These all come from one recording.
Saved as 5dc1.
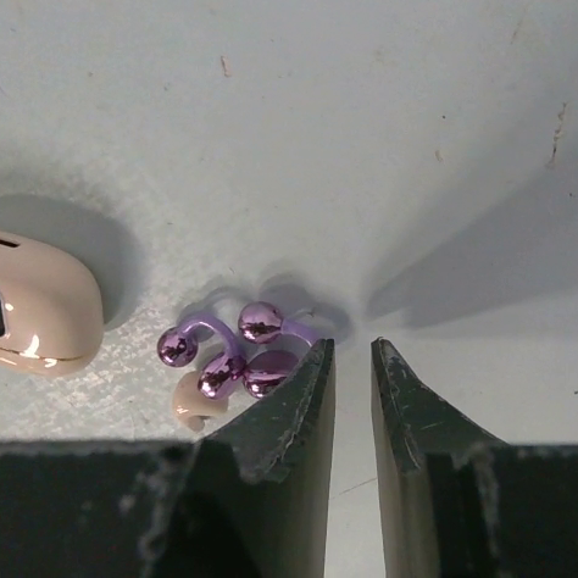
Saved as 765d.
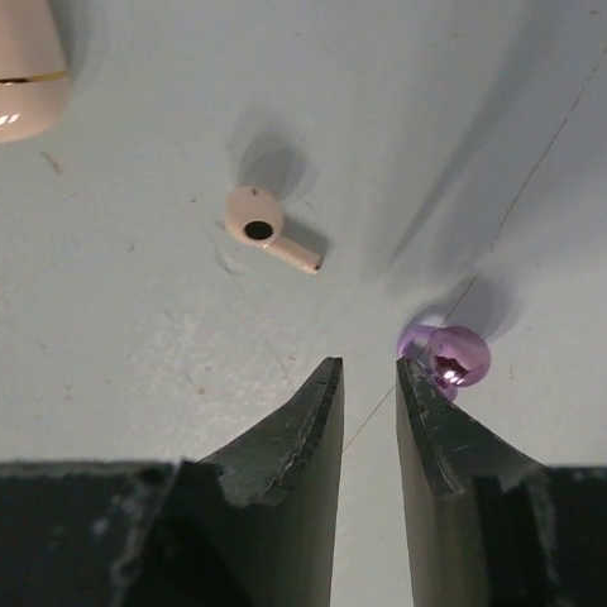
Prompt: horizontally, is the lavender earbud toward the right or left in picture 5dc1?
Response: left

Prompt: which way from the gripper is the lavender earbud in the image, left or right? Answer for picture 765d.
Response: right

